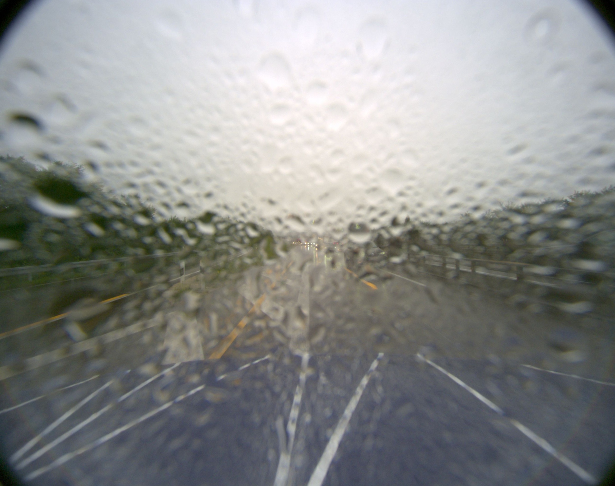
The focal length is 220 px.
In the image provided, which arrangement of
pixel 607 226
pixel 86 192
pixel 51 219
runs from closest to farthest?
pixel 51 219
pixel 86 192
pixel 607 226

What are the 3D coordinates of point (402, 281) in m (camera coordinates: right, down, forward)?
(3.76, 1.43, 8.64)

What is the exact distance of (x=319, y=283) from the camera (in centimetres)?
847

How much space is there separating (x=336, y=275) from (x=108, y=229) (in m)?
21.1

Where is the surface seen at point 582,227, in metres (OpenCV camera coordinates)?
(37.61, -2.39, 29.69)

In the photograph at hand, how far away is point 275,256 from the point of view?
75.9ft

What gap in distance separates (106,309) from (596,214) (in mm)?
50069

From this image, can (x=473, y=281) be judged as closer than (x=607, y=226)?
Yes

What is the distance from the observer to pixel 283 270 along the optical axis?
1298 cm

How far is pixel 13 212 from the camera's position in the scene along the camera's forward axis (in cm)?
1278

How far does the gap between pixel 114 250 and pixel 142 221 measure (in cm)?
614

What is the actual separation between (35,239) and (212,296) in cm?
1479

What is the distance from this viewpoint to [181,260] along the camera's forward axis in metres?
22.6

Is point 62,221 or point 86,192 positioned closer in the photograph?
point 62,221

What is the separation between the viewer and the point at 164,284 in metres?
9.46

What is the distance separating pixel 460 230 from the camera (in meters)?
52.4

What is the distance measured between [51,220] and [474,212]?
224 feet

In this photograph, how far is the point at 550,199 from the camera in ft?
117

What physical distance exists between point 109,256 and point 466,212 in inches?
2623

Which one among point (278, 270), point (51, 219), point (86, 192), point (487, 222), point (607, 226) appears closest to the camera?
point (278, 270)

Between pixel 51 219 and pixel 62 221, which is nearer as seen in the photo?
pixel 51 219

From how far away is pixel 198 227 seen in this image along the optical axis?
46.4m

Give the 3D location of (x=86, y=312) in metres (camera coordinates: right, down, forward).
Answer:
(-5.85, 1.76, 5.69)
